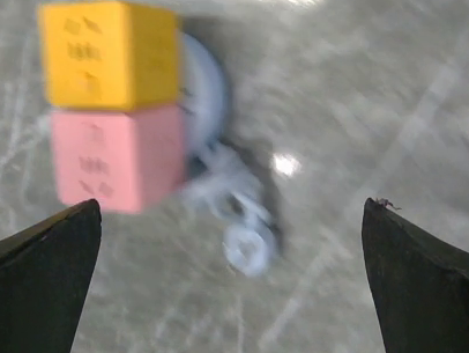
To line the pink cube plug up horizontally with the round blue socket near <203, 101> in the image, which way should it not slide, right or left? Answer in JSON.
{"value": "left"}
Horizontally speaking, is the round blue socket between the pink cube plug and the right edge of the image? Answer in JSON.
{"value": "yes"}
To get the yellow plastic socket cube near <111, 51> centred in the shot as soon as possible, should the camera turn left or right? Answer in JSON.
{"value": "left"}
